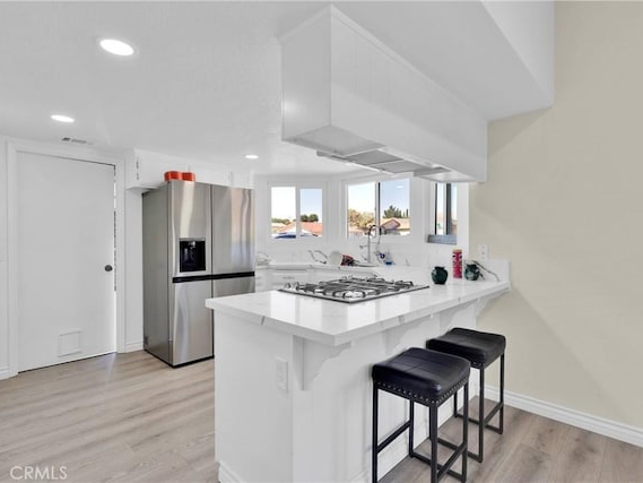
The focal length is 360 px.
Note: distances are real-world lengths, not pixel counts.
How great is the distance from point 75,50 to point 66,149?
2227 mm

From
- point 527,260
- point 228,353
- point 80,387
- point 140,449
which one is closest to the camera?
point 228,353

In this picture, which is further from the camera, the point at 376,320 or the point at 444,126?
the point at 444,126

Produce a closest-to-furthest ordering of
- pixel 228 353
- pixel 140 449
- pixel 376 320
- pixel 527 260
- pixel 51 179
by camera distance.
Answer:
1. pixel 376 320
2. pixel 228 353
3. pixel 140 449
4. pixel 527 260
5. pixel 51 179

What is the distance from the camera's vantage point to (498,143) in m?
2.69

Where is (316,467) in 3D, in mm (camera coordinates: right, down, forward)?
(-18, 974, 1560)

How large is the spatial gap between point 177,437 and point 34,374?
2.05m

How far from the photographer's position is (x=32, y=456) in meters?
2.10

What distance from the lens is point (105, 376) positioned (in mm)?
3322

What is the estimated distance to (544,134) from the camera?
2468 millimetres

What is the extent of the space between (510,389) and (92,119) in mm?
3775

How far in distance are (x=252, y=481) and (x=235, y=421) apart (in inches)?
10.5

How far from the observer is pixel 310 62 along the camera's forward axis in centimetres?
154

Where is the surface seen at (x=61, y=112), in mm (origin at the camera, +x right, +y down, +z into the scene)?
(-1901, -943, 2704)

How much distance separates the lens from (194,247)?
3.73 meters

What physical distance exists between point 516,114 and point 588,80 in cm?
44

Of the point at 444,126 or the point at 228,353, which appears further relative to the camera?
the point at 444,126

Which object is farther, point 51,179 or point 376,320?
point 51,179

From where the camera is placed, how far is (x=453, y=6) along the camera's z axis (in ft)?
4.61

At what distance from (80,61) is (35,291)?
2.59 metres

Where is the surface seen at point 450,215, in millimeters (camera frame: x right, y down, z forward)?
(1454, -292, 4036)

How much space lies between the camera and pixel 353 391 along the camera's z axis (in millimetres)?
1717

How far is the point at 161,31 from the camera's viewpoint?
5.46ft
